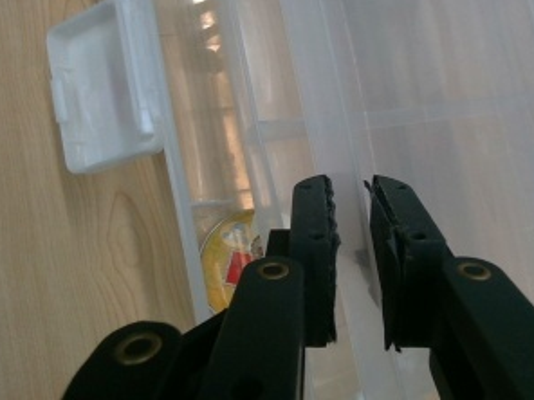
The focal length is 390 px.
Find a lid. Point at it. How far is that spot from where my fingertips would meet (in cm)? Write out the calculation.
Where the fingertips would meet: at (346, 206), depth ~ 11.2 cm
Lid: at (101, 53), depth ~ 16.7 cm
Forward = object depth - fingertip depth = 16.7 - 11.2 = 5.5 cm
Right of the fingertips ~ -10.0 cm
Down from the fingertips ~ -6.2 cm
Total distance = sqrt(forward**2 + right**2 + down**2) = sqrt(5.5**2 + (-10.0)**2 + (-6.2)**2) = 13.0 cm
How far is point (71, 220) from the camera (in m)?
0.218
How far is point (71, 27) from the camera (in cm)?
17.3
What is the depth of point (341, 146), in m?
0.138
